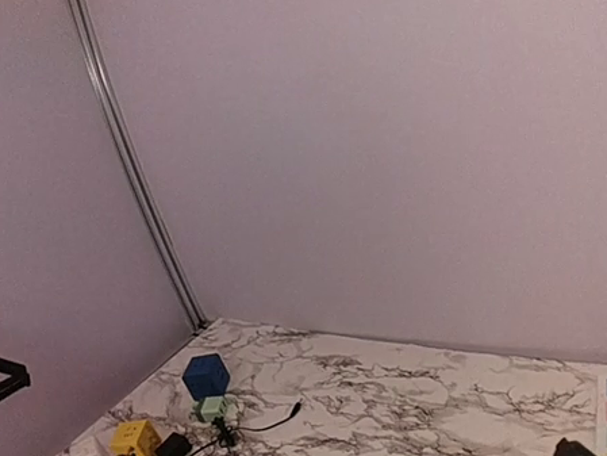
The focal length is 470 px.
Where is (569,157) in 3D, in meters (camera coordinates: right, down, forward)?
(0.319, -0.088, 0.495)

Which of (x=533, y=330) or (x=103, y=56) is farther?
(x=103, y=56)

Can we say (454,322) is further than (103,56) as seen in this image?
No

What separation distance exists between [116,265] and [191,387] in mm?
356

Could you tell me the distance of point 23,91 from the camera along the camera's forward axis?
0.818m

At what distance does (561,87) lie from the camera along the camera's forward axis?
469mm

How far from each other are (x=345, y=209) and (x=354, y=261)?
0.308ft

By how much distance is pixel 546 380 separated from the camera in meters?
0.566

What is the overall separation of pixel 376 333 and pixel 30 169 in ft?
2.458

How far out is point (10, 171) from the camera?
0.798m

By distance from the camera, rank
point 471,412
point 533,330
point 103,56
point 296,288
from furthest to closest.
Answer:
point 103,56 > point 296,288 > point 533,330 > point 471,412

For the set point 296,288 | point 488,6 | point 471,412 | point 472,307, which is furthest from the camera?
point 296,288

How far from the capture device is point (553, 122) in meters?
0.492

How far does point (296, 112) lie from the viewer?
713mm

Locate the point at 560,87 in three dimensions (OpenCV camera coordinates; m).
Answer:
(0.295, -0.167, 0.469)

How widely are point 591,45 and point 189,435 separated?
0.804m

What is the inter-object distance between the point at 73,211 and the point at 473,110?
793 mm

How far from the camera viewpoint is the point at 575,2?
418 millimetres

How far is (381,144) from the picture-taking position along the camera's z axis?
0.649m

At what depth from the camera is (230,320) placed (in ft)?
3.446

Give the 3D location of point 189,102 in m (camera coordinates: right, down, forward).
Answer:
(-0.215, -0.236, 0.842)

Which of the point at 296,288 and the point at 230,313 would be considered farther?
the point at 230,313

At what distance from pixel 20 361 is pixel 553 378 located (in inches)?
36.99
